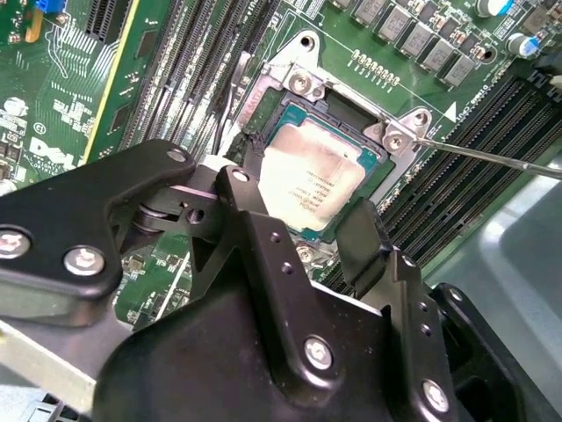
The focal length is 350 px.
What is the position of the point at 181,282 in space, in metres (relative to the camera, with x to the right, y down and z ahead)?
(-0.056, 0.042, 0.197)

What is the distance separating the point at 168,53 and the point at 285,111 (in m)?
0.050

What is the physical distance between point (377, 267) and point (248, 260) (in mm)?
57

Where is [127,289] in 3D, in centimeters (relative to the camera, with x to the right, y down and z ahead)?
(-8.8, 4.7, 20.1)

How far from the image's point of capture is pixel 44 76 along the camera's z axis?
0.140 metres

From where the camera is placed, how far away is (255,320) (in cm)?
7.2

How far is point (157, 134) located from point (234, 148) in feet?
0.108

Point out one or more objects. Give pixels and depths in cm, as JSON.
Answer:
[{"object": "cpu", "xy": [313, 179], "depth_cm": 15.3}]

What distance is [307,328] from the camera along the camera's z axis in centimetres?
6.8

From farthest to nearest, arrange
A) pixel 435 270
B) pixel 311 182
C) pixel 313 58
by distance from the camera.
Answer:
pixel 435 270, pixel 311 182, pixel 313 58

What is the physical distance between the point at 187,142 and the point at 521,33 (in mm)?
136

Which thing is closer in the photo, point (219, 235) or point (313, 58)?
point (219, 235)

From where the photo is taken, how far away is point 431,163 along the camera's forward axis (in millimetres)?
153

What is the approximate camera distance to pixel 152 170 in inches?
3.75

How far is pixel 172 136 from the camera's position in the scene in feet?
0.488

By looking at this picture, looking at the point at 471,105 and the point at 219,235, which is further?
the point at 471,105

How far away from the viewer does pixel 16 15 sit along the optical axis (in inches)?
4.38

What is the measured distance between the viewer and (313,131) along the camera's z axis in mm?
141
